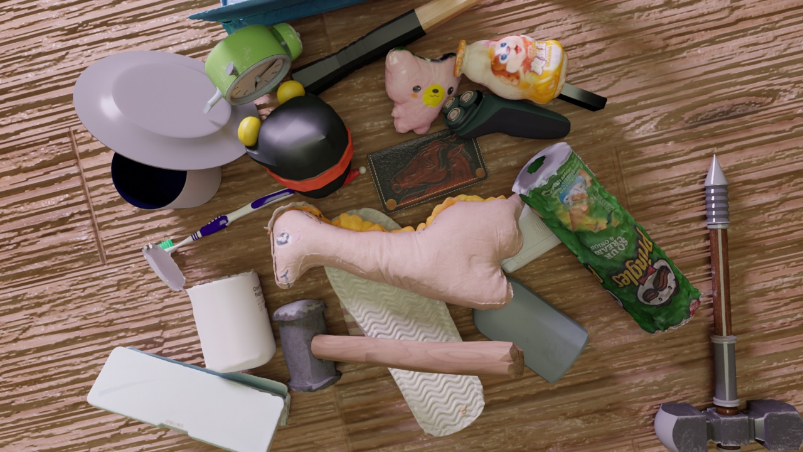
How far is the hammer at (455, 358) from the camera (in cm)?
54.6
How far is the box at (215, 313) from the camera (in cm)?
63.1
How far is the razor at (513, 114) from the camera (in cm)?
61.4
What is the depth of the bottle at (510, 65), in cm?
57.6
